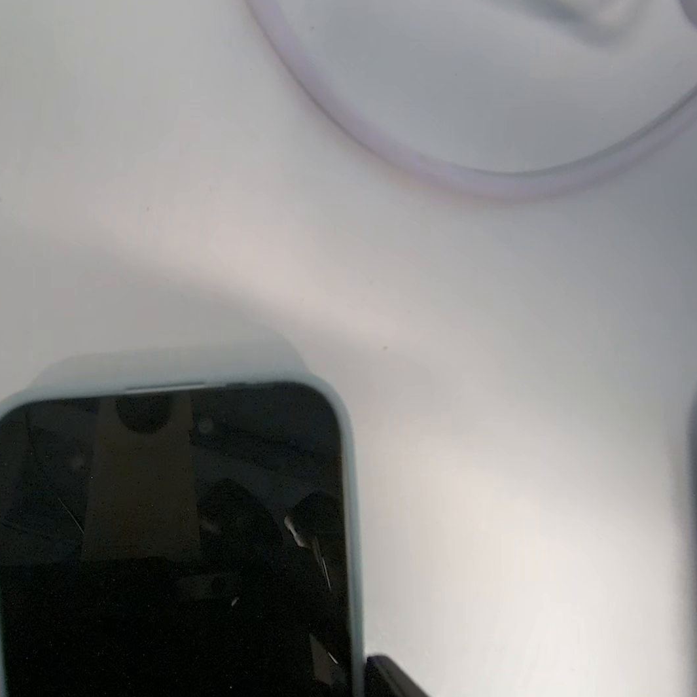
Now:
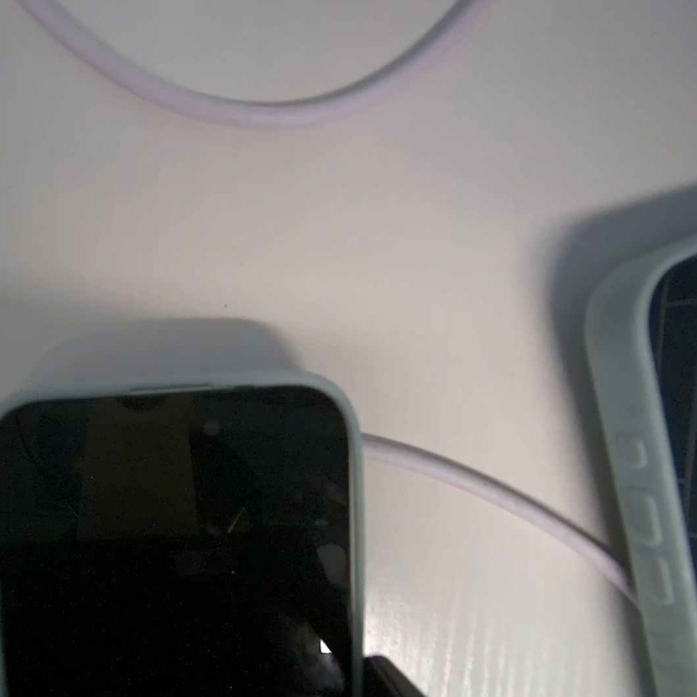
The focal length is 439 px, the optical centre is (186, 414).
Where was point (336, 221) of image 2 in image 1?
[499, 295]
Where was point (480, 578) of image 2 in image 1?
[567, 685]
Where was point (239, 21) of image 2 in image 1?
[449, 84]
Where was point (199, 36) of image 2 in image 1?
[408, 89]
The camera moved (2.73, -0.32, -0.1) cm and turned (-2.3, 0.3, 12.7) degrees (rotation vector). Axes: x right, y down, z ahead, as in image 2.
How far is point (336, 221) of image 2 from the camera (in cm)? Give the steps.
Same point in image 1: (499, 295)
Lens distortion: small, but non-square pixels can throw off triangulation
Depth ~ 9.4 cm
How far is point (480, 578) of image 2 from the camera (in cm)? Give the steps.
Same point in image 1: (567, 685)
Lens distortion: small, but non-square pixels can throw off triangulation
Depth ~ 10.3 cm
